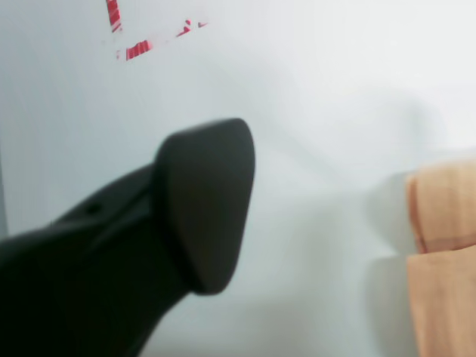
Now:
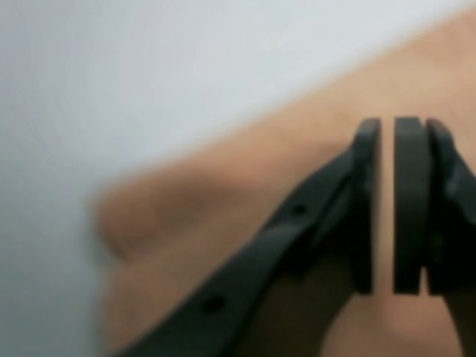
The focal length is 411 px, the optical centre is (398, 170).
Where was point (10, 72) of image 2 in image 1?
[324, 10]
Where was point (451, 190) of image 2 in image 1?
on the gripper
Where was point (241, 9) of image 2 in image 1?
out of view
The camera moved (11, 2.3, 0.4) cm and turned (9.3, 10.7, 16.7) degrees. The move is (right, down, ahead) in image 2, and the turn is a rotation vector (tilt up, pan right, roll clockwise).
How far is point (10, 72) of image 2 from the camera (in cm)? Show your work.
Match in image 1: (324, 10)
Lens distortion: too large to triangulate
Estimated depth: about 22.2 cm
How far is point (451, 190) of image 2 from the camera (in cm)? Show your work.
Match in image 1: it moves with the camera, so can't triangulate
Estimated depth: about 9.0 cm
